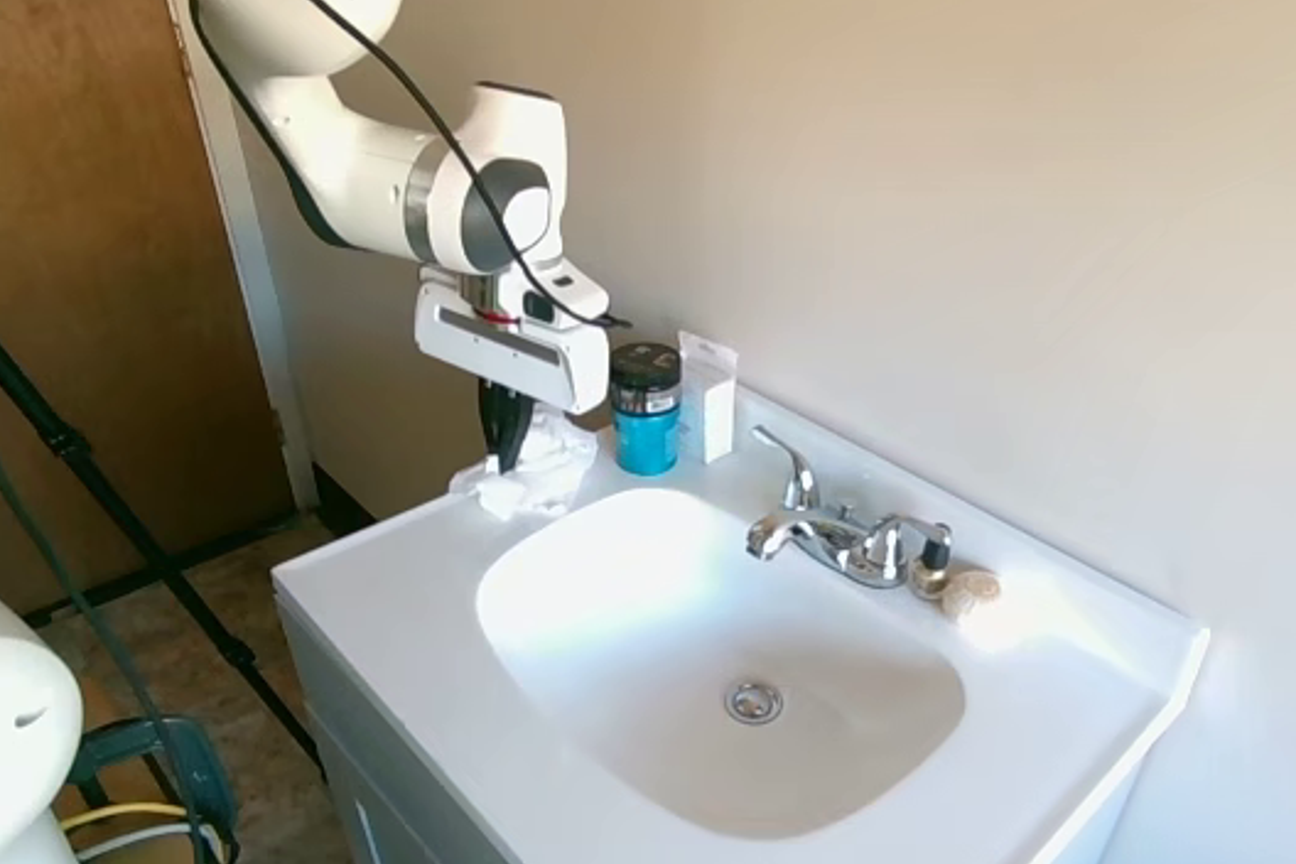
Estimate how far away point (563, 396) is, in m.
0.839
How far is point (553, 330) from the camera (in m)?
0.806
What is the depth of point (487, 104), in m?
0.726
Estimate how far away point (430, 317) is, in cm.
88.8
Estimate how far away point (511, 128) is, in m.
0.724
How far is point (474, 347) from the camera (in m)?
0.872
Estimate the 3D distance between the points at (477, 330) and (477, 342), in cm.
1.1
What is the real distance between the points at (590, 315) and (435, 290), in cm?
16.0
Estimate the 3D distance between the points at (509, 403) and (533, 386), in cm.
4.7
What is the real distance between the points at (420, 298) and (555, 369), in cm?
15.9
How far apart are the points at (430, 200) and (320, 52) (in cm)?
17.3
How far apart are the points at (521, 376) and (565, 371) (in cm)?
5.3
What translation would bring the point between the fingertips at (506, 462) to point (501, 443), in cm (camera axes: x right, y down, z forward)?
0.1, -1.8, -2.4
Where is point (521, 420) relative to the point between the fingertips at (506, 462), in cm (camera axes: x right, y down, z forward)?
2.1, -3.8, -3.4
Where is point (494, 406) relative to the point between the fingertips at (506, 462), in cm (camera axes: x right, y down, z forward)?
-0.3, -5.1, -3.8
